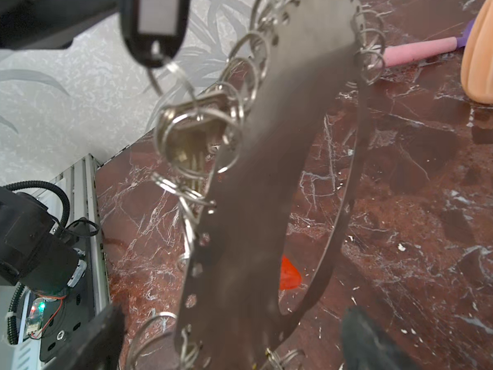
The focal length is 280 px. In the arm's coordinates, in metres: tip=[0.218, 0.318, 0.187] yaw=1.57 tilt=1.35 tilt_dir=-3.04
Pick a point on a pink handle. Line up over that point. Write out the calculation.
Pink handle: at (412, 52)
Spot straight below the gripper: below the image
Error right in the image ~ 0.219 m
Error up in the image ~ 0.341 m
Image right, in the arm's axes = (cos(yaw), sin(yaw)) = (cos(1.57), sin(1.57)) = (0.001, 1.000)
Image up, in the arm's axes = (-sin(yaw), cos(yaw)) = (-1.000, 0.001)
Move = error right * image right + error up * image up = 0.219 * (0.001, 1.000) + 0.341 * (-1.000, 0.001) = (-0.341, 0.219) m
Goal = tip + move = (0.218, 0.318) + (-0.341, 0.219) = (-0.123, 0.537) m
Distance to move = sqrt((-0.341)**2 + 0.219**2) = 0.405 m
Already lined up (within 0.02 m)? 0.405 >= 0.02, so no
